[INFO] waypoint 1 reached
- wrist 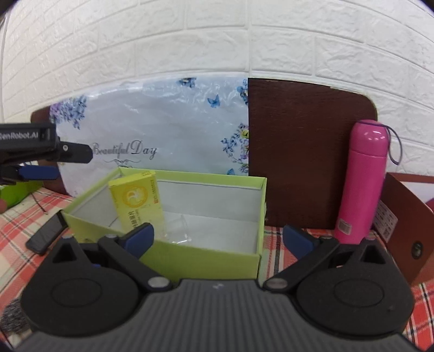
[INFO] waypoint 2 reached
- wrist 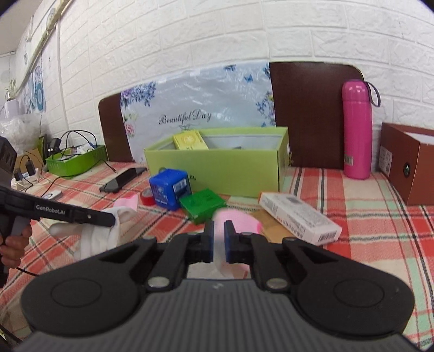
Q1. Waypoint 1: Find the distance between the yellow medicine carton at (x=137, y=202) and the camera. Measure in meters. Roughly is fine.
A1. 0.26

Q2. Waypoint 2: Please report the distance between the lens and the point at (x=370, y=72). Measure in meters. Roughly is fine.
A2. 0.31

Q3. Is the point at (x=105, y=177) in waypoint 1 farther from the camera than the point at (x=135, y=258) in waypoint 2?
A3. yep

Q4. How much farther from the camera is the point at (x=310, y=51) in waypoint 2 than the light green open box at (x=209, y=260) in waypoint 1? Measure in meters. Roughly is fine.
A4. 0.17

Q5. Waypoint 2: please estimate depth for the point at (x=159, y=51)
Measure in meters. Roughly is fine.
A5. 0.50

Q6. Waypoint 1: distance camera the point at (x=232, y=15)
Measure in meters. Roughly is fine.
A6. 0.24

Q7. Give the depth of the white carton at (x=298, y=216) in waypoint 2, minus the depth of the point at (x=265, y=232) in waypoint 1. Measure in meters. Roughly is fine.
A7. -0.10

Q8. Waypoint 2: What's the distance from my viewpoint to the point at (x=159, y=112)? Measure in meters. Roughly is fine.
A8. 0.55

